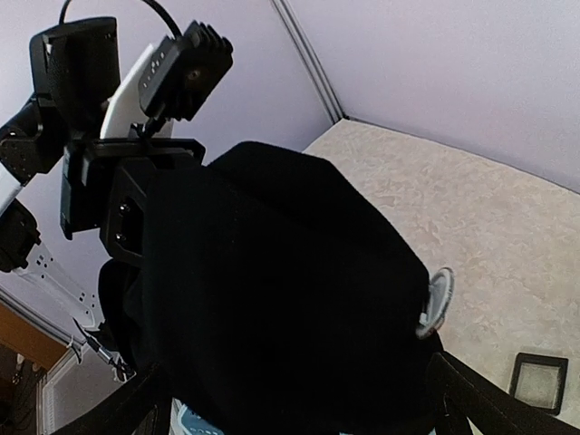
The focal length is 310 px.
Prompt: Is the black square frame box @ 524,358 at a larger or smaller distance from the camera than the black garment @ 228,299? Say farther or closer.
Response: farther

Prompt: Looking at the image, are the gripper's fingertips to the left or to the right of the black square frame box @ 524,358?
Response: left

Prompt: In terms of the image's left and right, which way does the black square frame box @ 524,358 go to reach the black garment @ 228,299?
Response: left

